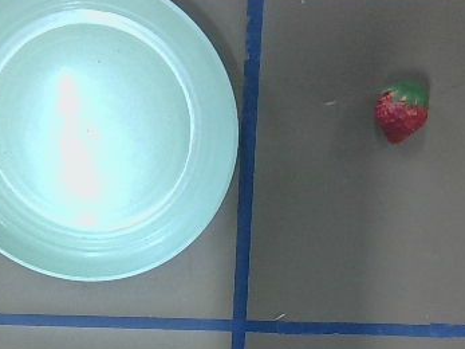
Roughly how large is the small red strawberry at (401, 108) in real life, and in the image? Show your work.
Physical size ≈ 3.7 cm
Endpoints: (379, 124), (427, 92)
Size in pixels = √((427 − 379)² + (124 − 92)²) = 58 px
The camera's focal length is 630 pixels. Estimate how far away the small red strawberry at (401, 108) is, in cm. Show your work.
Distance from the camera = focal length × physical size / size in pixels = 630 × 3.7 / 58 = 40.2 cm
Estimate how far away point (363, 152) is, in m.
0.413
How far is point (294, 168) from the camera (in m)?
0.419
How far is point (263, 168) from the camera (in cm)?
42.1
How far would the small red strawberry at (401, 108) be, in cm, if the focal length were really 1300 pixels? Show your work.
Distance from the camera = focal length × physical size / size in pixels = 1300 × 3.7 / 58 = 82.9 cm
